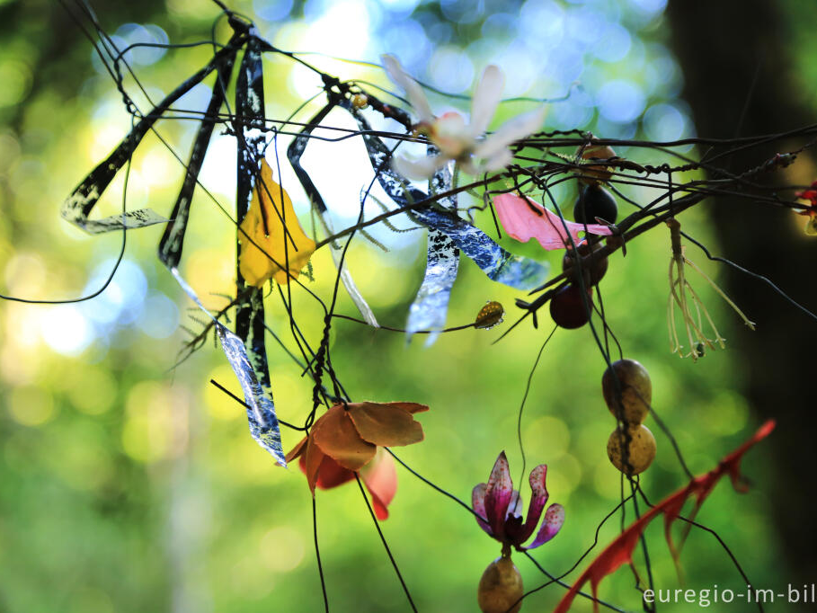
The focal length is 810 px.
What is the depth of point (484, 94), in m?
0.209
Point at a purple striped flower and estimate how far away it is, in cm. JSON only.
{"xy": [510, 507], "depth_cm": 27.9}
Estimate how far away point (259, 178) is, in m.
0.270
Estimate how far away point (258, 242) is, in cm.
27.6
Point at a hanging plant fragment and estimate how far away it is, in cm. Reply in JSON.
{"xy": [687, 309], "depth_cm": 26.4}
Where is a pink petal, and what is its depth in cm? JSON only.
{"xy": [538, 222], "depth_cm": 27.9}
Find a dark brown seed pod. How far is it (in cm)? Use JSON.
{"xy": [628, 390], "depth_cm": 25.1}
